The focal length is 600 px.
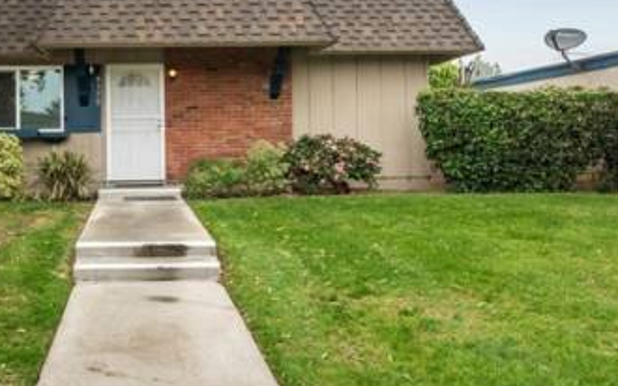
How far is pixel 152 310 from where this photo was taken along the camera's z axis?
4.70 meters

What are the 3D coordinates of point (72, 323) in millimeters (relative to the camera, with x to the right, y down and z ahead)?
(-1797, 990, 4272)

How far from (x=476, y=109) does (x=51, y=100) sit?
7345 millimetres

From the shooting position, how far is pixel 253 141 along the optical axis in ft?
35.5

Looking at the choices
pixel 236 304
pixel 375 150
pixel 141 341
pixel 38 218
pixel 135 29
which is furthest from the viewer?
pixel 375 150

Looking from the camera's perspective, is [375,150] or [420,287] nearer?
[420,287]

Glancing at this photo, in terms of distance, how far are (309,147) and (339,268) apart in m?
4.78

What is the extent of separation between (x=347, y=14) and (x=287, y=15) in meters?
1.78

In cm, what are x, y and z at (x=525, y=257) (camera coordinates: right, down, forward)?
(197, 60, 659)

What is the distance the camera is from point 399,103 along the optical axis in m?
11.7

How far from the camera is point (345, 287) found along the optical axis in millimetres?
5410

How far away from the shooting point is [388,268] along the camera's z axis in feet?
19.5

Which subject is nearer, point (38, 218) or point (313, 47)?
point (38, 218)

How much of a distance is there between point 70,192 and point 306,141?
4111 millimetres

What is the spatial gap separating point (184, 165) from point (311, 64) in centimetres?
301

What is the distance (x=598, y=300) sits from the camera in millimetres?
5494

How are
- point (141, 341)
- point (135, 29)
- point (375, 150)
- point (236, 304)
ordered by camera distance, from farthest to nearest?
point (375, 150), point (135, 29), point (236, 304), point (141, 341)

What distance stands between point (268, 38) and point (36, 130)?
442 centimetres

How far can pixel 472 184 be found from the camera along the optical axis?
11.1 metres

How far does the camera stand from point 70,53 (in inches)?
385

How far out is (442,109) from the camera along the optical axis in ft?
36.1

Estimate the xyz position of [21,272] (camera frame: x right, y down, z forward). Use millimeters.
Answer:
(-2658, 750, 5097)
